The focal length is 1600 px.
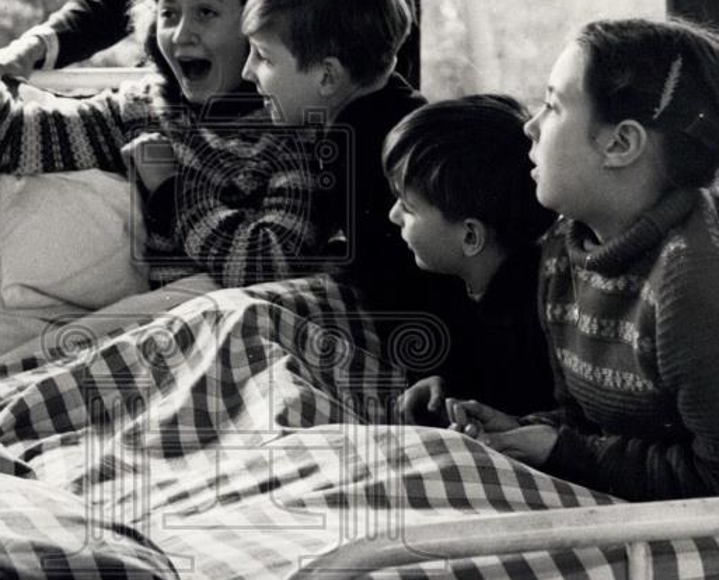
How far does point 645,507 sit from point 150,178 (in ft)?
2.21

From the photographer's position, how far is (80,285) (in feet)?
6.04

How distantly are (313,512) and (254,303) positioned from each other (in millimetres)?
254

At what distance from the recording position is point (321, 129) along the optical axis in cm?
177

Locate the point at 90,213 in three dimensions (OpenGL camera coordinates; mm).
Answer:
(-312, 88, -1840)

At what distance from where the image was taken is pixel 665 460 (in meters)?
1.64

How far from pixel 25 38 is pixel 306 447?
576 mm

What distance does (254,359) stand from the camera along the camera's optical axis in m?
1.73

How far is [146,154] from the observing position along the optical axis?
1827 millimetres

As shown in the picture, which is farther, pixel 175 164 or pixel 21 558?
pixel 175 164

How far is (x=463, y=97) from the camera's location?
5.77 ft

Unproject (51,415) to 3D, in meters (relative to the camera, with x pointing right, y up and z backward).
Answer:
(-0.34, -0.14, -1.76)

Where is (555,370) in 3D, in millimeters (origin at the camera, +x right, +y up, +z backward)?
(206, -84, -1713)

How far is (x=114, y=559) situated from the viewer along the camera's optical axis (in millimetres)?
1399

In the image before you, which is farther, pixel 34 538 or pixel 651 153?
pixel 651 153

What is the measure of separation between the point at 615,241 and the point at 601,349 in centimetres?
11

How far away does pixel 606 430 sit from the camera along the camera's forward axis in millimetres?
1682

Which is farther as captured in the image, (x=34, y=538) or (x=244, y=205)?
(x=244, y=205)

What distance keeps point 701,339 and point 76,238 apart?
708mm

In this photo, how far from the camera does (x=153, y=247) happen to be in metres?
1.83

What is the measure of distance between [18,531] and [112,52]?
25.2 inches
